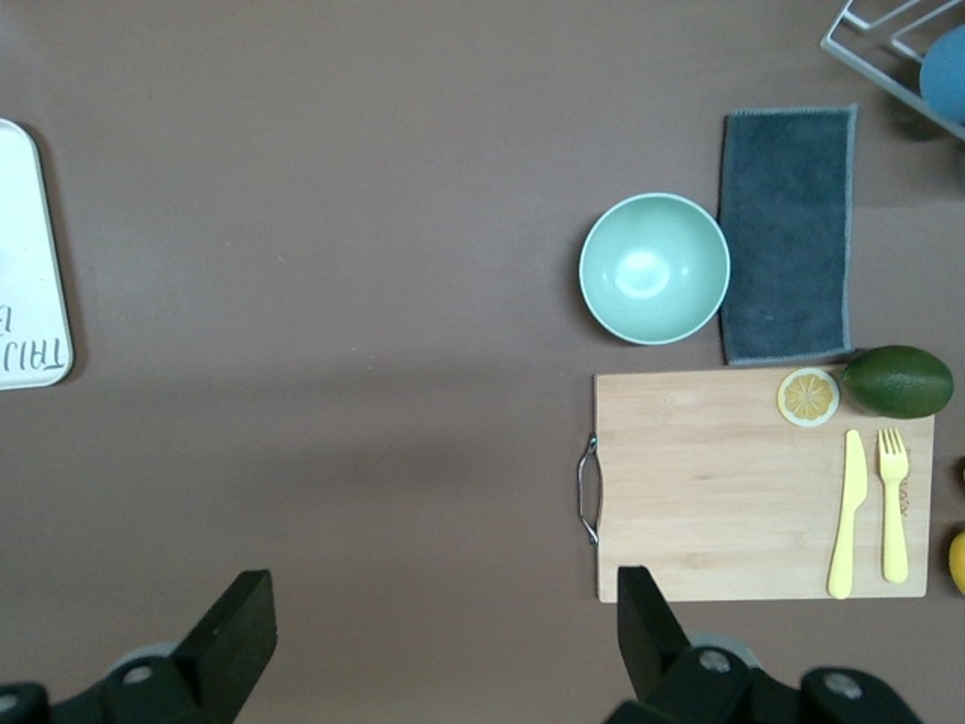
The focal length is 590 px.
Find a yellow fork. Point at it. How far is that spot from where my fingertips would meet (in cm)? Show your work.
Where the fingertips would meet: pixel (447, 576), depth ~ 16.4 cm
Yellow fork: pixel (893, 459), depth ~ 56.4 cm
Ahead = object depth - fingertip depth = 56.4 - 16.4 = 40.0 cm
Right of the fingertips ~ 40.8 cm
Down from the fingertips ~ 3.3 cm
Straight-line distance = sqrt(ahead**2 + right**2 + down**2) = sqrt(40.0**2 + 40.8**2 + 3.3**2) = 57.2 cm
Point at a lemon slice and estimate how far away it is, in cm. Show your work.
Location: (808, 395)
Opposite edges: (778, 397), (839, 397)
Size in pixels = 839 - 778 = 61 px
Physical size ~ 5.8 cm
Distance from the camera = focal length * physical size / size in pixels = 590 * 5.8 / 61 = 56.1 cm
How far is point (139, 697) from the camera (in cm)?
9.7
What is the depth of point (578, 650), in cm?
61.6
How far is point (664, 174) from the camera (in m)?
0.561
